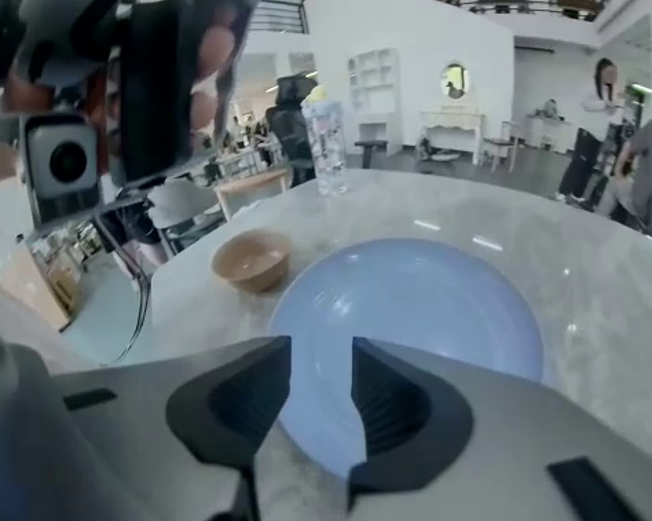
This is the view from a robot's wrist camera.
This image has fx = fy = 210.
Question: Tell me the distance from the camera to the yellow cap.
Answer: About 34.8 centimetres.

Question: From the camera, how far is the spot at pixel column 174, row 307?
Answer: About 27.8 centimetres.

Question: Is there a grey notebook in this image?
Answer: No.

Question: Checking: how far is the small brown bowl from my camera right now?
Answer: About 31.6 centimetres.

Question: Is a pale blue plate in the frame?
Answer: Yes.

